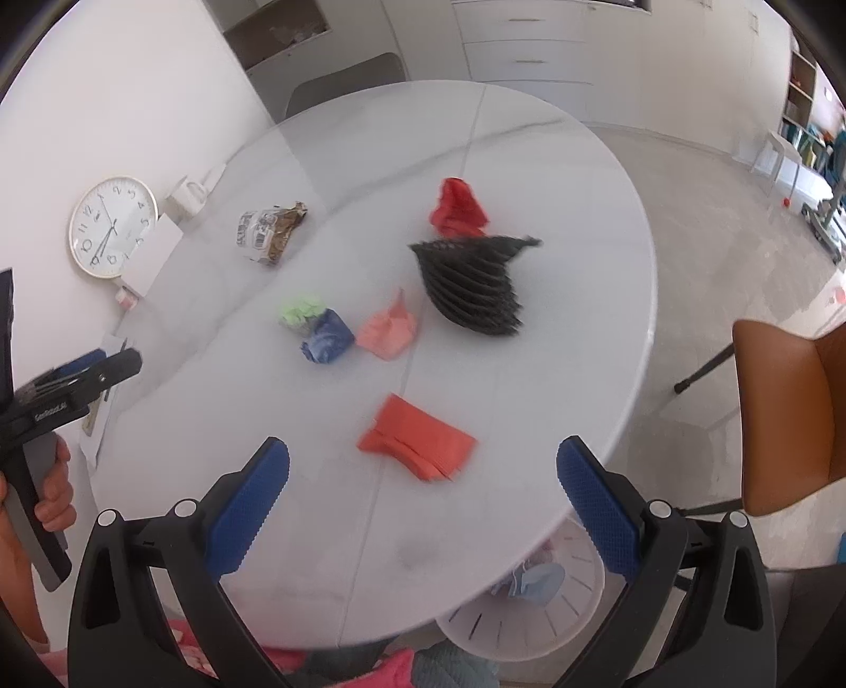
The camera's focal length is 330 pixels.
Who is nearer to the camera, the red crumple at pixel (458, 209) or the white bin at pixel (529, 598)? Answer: red crumple
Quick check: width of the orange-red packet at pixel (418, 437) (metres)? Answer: 0.044
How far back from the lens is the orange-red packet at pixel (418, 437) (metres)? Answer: 0.239
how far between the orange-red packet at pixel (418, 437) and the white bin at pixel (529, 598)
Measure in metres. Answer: 0.429
